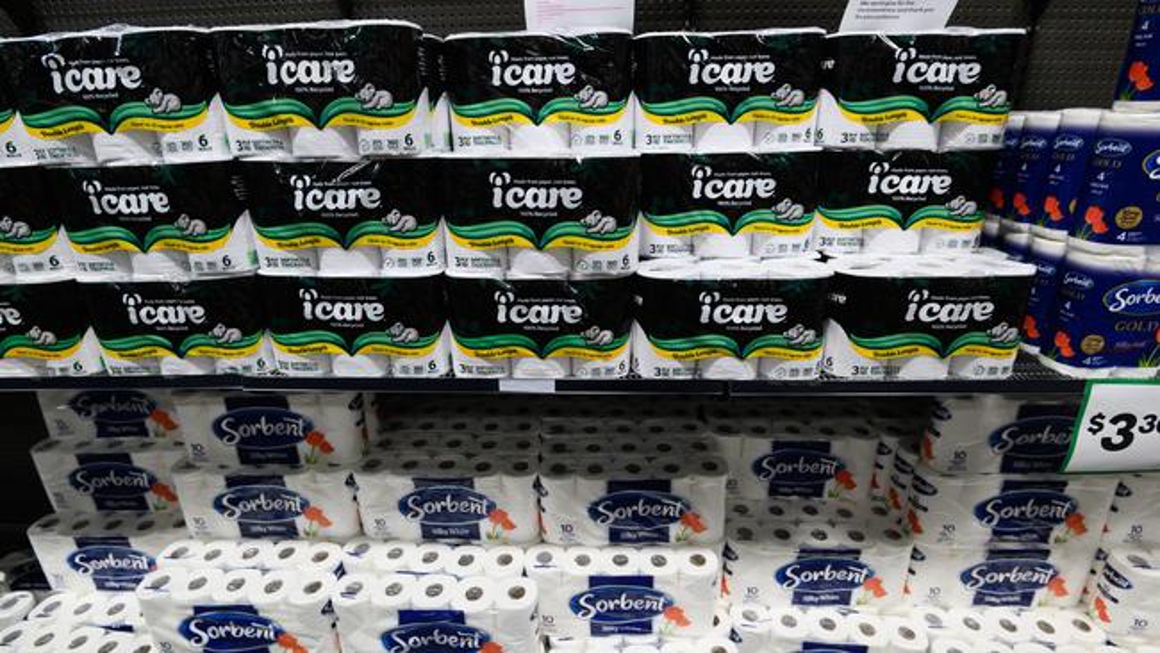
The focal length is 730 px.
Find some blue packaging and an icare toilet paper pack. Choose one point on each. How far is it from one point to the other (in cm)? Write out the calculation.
Blue packaging: pixel (1066, 172), depth ≈ 118.6 cm
Icare toilet paper pack: pixel (323, 90), depth ≈ 112.9 cm
Gap across the image ≈ 118.6 cm
Depth gap = 118.6 - 112.9 = 5.7 cm
Straight-line distance = sqrt(gap across the image^2 + depth gap^2) = sqrt(118.6^2 + 5.7^2) = 118.7 cm
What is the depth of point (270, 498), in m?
1.46
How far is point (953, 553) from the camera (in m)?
1.43
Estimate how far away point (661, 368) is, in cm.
124.3
